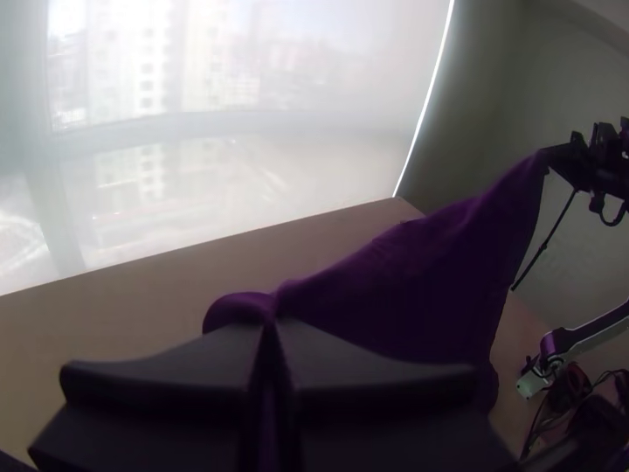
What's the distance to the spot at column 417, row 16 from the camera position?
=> about 32.5 inches
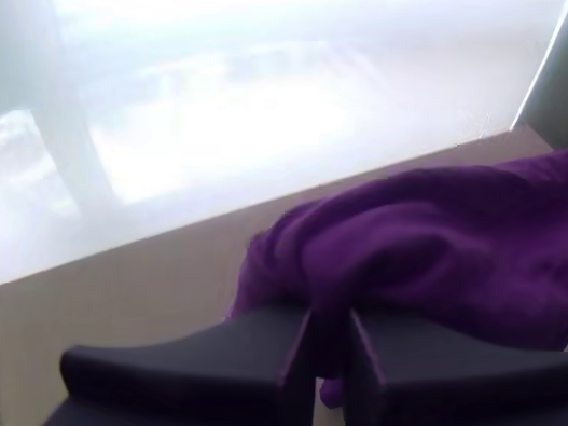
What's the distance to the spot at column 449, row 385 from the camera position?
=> about 1.5 inches
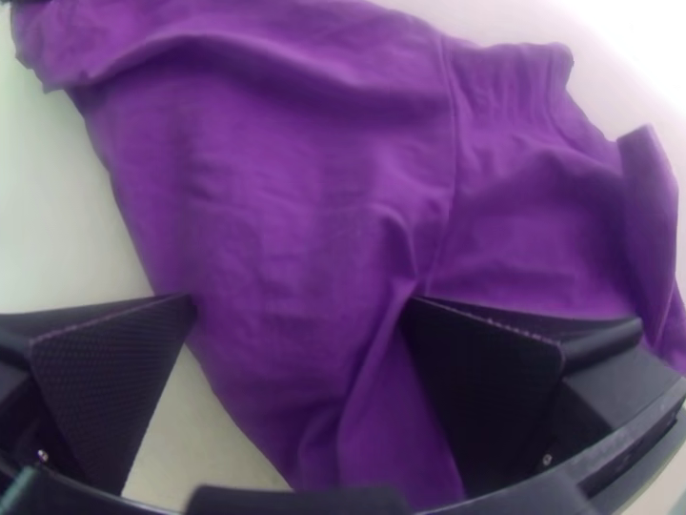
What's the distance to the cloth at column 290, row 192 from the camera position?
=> about 4.0 inches
